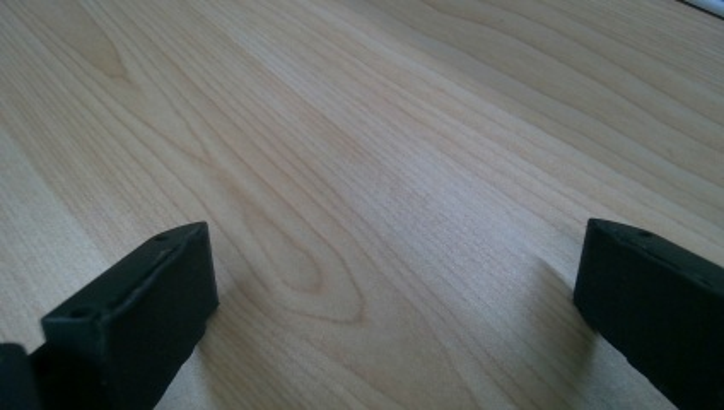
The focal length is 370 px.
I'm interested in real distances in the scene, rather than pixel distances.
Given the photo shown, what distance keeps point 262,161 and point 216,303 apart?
45mm

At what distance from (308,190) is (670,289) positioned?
3.37 inches

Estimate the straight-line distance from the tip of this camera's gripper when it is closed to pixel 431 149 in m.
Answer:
0.028

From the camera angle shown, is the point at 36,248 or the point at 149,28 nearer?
the point at 36,248

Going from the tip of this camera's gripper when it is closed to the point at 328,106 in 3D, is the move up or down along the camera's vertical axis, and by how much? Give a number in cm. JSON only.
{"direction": "up", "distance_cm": 4.0}

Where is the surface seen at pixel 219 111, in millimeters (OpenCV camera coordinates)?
(-48, -31, 125)

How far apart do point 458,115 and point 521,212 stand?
0.039 metres

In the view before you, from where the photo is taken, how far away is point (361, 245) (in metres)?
0.103

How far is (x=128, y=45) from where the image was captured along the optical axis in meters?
0.139

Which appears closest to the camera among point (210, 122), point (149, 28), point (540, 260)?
point (540, 260)

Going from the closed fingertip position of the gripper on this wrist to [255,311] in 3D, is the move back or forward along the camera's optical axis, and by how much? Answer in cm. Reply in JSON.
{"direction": "back", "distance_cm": 1.8}

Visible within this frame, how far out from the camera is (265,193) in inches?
4.35

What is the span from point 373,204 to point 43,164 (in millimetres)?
103

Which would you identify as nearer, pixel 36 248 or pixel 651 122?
pixel 36 248

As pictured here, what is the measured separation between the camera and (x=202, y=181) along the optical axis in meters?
0.112

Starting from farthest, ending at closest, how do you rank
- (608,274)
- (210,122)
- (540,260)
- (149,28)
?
1. (149,28)
2. (210,122)
3. (540,260)
4. (608,274)

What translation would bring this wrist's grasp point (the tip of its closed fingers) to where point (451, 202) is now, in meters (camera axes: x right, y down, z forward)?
(0.018, -0.007, -0.003)

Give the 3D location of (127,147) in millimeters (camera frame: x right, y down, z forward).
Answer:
(-75, -18, 118)

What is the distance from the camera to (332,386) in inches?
3.42

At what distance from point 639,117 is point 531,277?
73mm

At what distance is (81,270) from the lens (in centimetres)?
9.9

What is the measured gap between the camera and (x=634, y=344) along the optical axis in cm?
6.9

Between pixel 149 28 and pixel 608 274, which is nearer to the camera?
pixel 608 274

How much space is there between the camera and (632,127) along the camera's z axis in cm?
12.3

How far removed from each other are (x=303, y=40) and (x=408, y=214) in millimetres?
82

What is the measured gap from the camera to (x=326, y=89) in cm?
12.9

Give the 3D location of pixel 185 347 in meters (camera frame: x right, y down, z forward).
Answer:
(-0.033, 0.027, 0.070)
